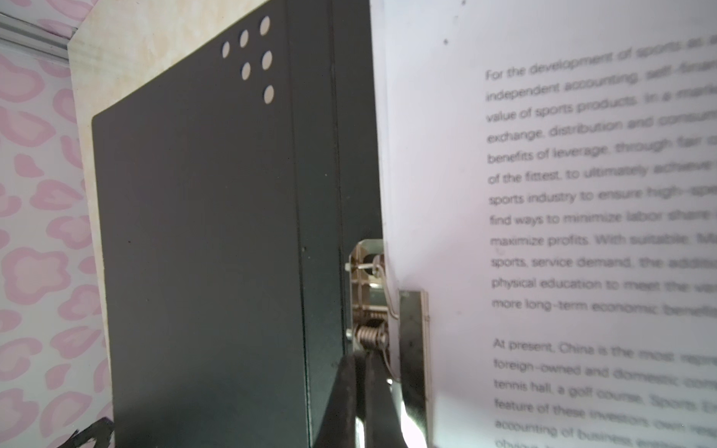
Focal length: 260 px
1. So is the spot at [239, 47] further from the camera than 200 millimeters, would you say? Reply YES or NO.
NO
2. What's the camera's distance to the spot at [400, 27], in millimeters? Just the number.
87
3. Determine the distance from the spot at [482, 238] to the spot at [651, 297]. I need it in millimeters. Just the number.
42
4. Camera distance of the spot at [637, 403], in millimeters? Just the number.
66
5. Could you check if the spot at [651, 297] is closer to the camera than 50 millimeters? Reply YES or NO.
NO
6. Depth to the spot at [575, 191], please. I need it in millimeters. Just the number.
74
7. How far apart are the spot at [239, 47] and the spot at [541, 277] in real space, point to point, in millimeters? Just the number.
162
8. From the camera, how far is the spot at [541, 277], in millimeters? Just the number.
75
